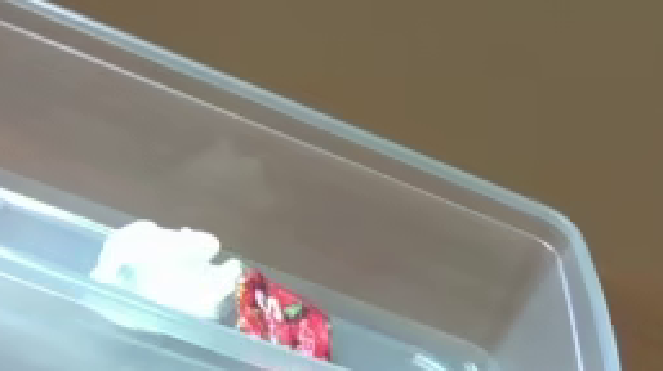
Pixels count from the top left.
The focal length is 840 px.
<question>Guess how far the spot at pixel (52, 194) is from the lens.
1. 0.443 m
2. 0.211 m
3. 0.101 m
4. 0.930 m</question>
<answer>1. 0.443 m</answer>
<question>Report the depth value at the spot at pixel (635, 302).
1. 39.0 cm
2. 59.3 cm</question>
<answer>2. 59.3 cm</answer>
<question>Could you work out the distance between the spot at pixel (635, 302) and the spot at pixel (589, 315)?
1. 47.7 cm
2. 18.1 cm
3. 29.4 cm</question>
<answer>3. 29.4 cm</answer>
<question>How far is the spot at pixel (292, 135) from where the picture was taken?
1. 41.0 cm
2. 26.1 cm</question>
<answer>1. 41.0 cm</answer>
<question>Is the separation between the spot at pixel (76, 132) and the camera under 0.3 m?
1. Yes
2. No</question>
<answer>2. No</answer>
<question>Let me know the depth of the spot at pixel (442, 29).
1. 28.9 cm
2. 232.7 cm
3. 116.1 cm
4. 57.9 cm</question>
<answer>4. 57.9 cm</answer>
